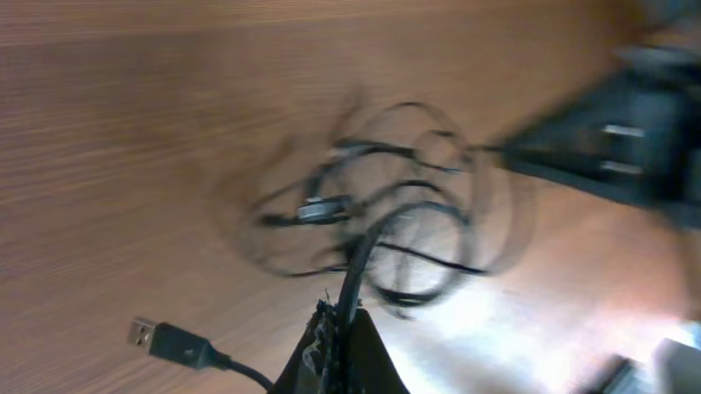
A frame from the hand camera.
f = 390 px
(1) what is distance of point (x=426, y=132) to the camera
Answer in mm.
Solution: About 451 millimeters.
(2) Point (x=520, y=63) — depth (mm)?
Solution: Somewhere near 551 millimeters.
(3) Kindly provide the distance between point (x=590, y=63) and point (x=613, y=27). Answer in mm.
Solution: Roughly 122 millimeters.
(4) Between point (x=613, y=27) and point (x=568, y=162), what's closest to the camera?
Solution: Point (x=568, y=162) is the nearer one.
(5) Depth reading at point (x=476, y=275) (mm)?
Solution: 480 millimeters, roughly.
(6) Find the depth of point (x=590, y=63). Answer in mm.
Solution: I'd say 651 millimeters.
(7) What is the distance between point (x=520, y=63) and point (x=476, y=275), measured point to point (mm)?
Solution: Roughly 310 millimeters in a straight line.
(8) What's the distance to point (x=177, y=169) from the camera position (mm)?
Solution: Point (x=177, y=169) sits about 312 millimeters away.
